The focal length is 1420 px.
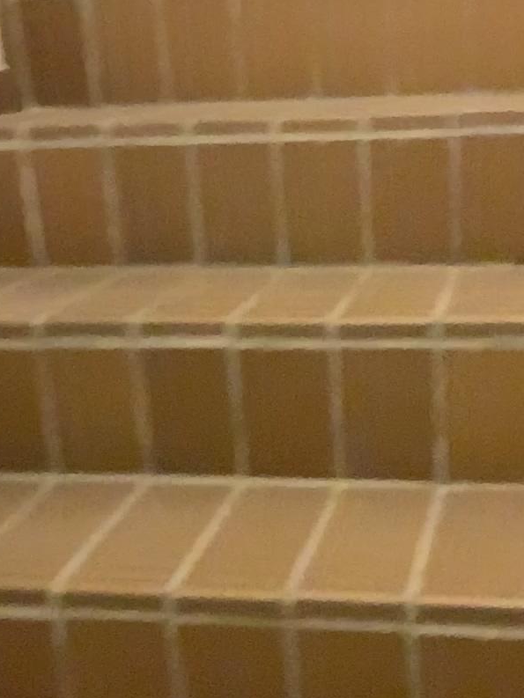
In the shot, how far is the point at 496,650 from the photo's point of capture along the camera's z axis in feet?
3.85

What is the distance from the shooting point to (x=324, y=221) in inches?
66.7

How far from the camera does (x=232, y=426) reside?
148 cm

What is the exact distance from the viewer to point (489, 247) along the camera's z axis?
166 cm

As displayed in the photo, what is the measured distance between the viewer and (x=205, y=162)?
1.71 m

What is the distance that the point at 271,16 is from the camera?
77.2 inches

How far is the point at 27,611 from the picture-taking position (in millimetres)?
1255

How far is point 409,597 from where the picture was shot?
47.1 inches

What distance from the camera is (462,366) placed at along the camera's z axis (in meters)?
1.41
